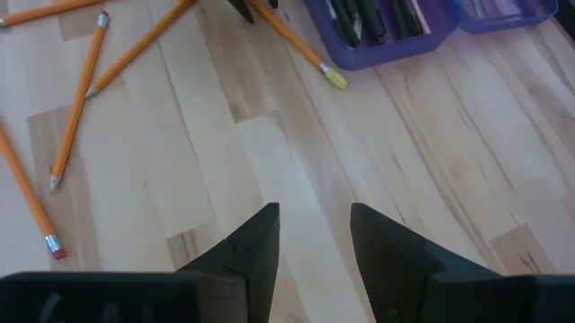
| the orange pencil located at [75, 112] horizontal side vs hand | Left. |
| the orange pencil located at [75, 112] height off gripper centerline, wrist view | 0.7 centimetres up. |
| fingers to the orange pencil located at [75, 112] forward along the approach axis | 16.7 centimetres. |
